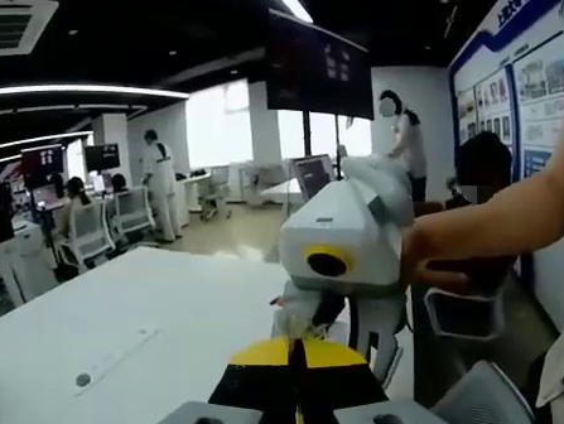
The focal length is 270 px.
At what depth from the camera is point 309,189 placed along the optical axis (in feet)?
3.20

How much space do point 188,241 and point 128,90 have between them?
2990 mm

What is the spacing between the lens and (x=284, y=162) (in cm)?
489.7

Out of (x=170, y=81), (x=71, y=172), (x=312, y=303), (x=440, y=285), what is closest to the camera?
(x=312, y=303)

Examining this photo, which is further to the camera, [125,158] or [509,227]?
[125,158]

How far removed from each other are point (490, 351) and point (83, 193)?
3290 millimetres

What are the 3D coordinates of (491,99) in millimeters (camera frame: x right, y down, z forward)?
(2176, -1195, 1972)

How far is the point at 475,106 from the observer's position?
8.271 feet

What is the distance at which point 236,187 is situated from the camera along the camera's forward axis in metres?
5.08

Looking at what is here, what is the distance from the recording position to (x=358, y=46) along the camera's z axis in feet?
3.25

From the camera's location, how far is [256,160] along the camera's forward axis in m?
5.16

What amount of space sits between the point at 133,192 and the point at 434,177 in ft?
14.89

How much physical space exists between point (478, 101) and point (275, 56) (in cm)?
299.7

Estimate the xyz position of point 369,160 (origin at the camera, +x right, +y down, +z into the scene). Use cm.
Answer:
(5.5, -3.2, 16.0)

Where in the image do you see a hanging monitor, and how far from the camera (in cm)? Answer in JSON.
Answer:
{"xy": [319, 63], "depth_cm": 85.4}

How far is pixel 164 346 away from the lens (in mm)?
507

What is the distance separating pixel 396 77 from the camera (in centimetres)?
390.7

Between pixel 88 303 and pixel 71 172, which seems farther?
pixel 71 172
